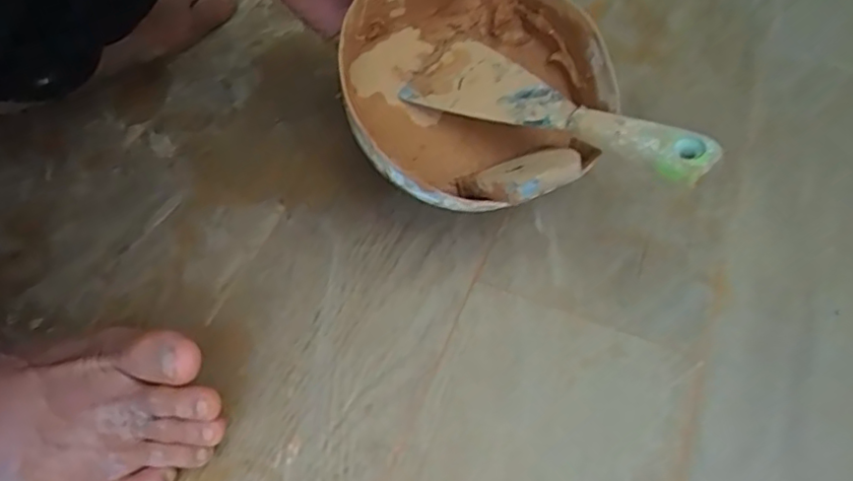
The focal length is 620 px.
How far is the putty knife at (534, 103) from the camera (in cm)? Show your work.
Opposite edges: (426, 68), (721, 156)
Real span across the view: about 19.6 cm
Apparent span = sqrt((721 - 426)^2 + (156 - 68)^2) = 308 px
Distance from the camera = focal length * real span / apparent span = 620 * 19.6 / 308 = 39.5 cm
